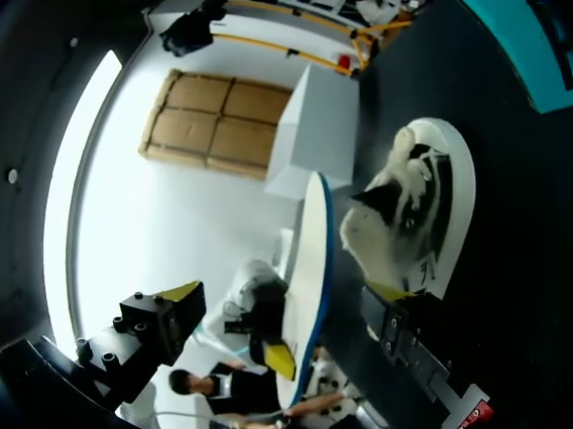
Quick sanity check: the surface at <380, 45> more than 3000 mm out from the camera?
No.

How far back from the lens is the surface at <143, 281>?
136.8 cm.

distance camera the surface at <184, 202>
148.6 cm.

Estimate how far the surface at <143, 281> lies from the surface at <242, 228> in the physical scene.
94.1 cm.

